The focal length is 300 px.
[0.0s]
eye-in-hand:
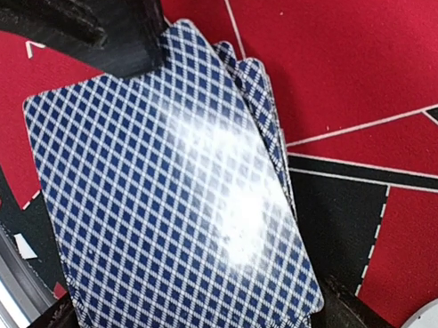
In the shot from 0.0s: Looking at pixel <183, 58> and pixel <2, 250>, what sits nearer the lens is pixel <183, 58>.
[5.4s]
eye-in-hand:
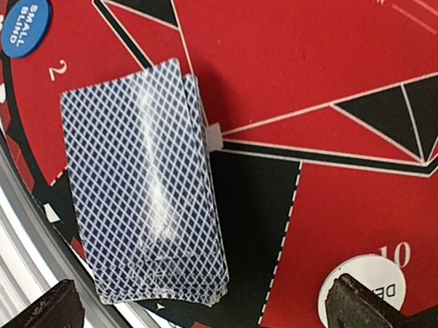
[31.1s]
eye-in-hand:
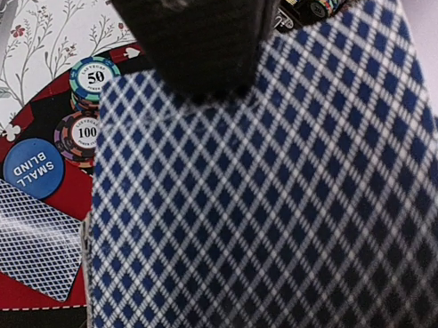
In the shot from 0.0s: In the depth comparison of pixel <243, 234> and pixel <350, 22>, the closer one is pixel <243, 234>.
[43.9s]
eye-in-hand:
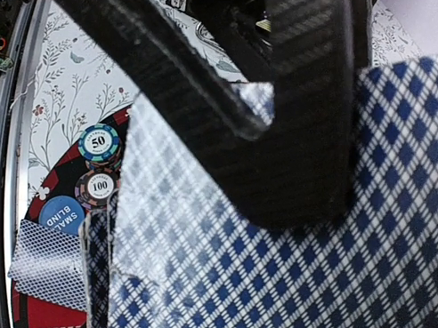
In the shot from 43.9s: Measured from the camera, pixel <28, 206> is 10.3 in away.
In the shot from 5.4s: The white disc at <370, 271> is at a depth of 5.2 in.
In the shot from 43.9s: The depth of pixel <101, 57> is 14.1 in.
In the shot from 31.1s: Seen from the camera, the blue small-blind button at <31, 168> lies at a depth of 7.7 in.
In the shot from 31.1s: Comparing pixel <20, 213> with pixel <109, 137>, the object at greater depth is pixel <20, 213>.
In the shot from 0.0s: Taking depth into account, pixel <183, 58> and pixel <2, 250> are 5.2 in apart.
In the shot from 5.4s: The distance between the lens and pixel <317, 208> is 5.4 in.
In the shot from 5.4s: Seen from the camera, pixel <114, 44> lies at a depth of 6.0 in.
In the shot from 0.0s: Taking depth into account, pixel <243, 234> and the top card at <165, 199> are 0.8 in apart.
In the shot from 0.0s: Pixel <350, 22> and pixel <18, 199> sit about 5.9 in from each other.
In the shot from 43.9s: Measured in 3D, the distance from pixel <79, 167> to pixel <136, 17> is 10.6 in.
